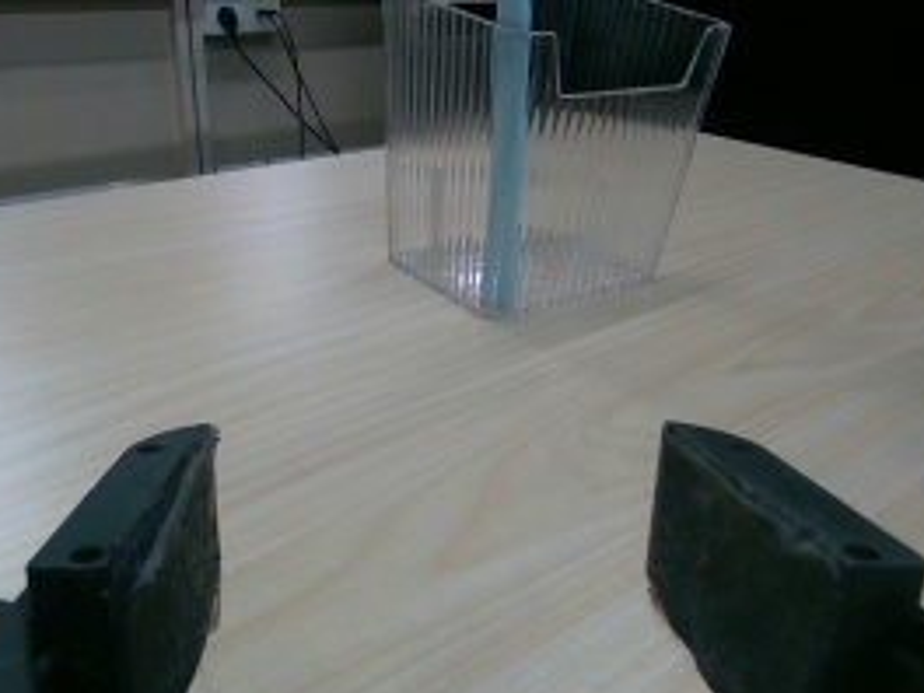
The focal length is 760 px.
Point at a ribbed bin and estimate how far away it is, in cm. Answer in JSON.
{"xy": [530, 183], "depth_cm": 27.6}
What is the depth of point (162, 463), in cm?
8.7
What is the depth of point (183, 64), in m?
1.53
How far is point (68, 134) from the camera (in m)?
1.49
